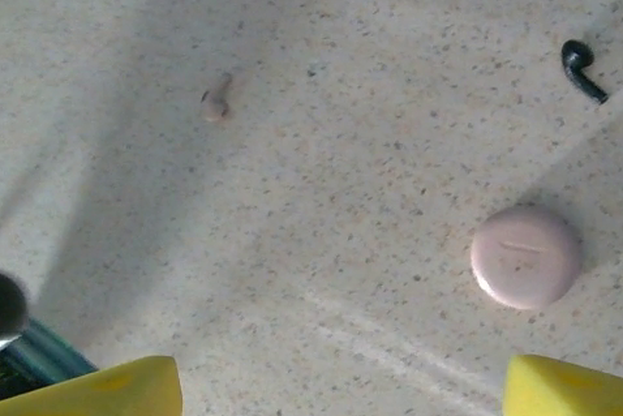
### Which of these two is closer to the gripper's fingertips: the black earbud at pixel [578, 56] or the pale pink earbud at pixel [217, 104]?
The black earbud.

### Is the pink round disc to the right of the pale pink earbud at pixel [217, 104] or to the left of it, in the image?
Right.

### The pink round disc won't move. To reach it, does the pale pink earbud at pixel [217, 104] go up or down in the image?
Down.

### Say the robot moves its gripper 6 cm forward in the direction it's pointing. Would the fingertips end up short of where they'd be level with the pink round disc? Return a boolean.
True

